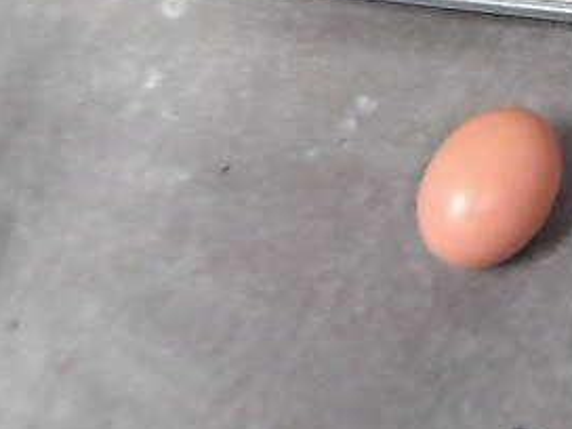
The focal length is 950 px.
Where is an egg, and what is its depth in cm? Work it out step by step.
Pixel: (493, 177)
Opposite edges: (452, 263), (528, 110)
Size in the image = sqrt((528 - 452)**2 + (263 - 110)**2) = 171 px
True size ~ 5.8 cm
Depth = focal length * true size / size in the image = 950 * 5.8 / 171 = 32.2 cm
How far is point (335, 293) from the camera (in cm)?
36.0
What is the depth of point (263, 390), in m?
0.355
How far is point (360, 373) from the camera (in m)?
0.340
